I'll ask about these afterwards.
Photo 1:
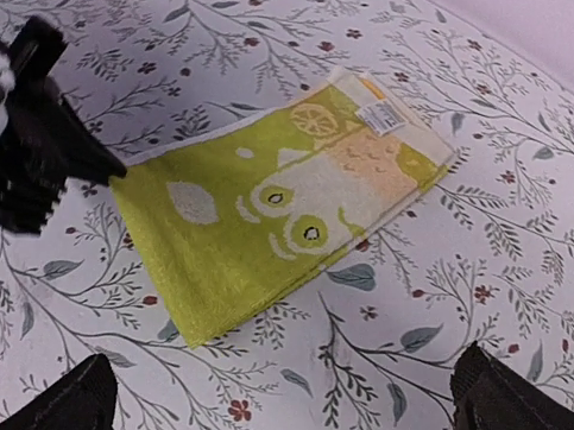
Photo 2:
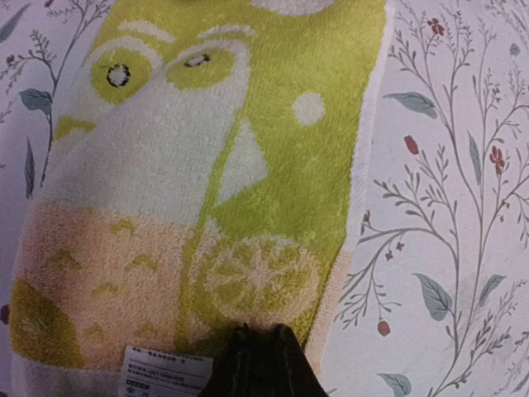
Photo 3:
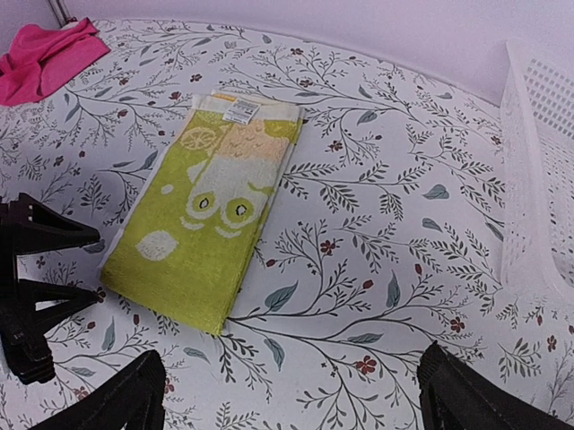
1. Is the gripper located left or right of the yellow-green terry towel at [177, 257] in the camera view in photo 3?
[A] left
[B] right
B
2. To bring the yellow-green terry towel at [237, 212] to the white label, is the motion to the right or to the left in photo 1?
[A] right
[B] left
A
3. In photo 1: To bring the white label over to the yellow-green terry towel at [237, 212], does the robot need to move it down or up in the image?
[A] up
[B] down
B
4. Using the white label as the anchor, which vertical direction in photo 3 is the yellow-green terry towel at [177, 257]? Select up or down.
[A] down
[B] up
A
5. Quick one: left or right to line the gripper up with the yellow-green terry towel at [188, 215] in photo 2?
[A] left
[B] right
A
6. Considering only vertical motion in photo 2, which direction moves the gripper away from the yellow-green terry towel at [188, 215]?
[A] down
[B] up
A
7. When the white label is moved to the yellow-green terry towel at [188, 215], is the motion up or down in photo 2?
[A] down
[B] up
B
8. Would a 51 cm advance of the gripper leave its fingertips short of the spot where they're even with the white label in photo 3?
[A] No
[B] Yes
A
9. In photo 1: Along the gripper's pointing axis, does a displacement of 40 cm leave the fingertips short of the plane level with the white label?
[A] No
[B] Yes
A
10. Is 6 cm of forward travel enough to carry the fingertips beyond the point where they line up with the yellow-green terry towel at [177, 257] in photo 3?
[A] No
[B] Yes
A
